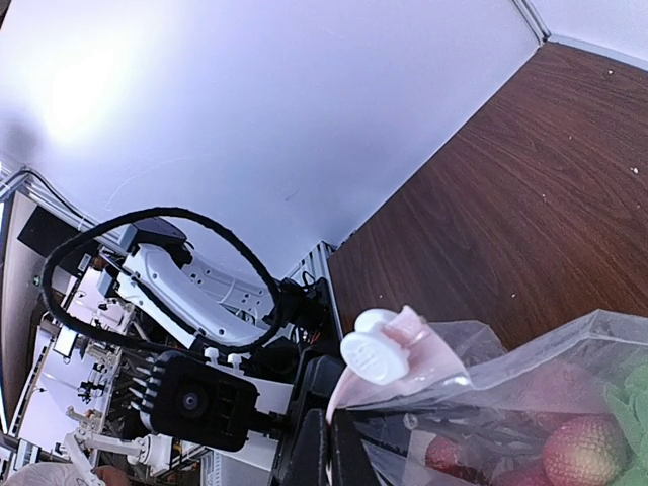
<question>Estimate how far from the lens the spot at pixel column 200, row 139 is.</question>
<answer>approx. 633 mm</answer>
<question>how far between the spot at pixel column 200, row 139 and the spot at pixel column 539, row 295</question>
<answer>approx. 638 mm</answer>
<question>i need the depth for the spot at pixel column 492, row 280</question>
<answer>approx. 428 mm</answer>
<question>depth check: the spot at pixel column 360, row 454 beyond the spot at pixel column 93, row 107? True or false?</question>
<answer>false</answer>
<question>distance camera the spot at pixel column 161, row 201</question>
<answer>approx. 707 mm</answer>
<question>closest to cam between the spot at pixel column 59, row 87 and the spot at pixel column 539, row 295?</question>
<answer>the spot at pixel column 539, row 295</answer>
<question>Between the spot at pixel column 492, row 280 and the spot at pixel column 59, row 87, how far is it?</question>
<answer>approx. 854 mm</answer>
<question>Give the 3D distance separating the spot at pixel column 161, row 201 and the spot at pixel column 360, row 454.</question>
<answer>approx. 758 mm</answer>
